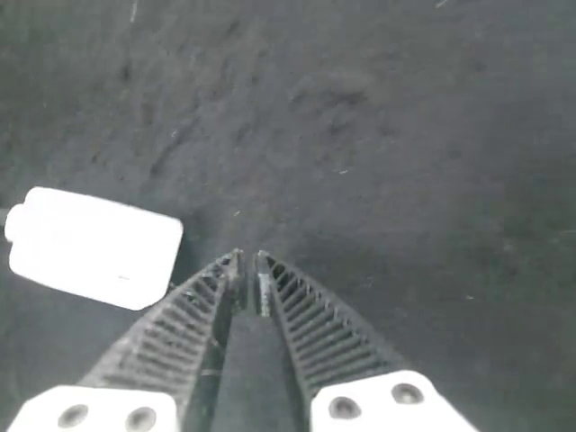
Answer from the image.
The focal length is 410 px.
From the camera's point of view, is pixel x=325, y=110 more than 11 cm away? Yes.
Any idea how far pixel x=538, y=323 is from pixel x=198, y=33? Give it in cm. Roughly is fine. About 17 cm.
What's the depth of pixel x=289, y=29 in this frame? Give it in cm. Roughly is fine. About 16 cm.
Looking at this photo, is pixel x=538, y=323 or pixel x=35, y=206 farther from where the picture was taken? Pixel x=538, y=323.
What's the camera's distance to pixel x=458, y=262? Give it in cm. Roughly is fine. About 16 cm.
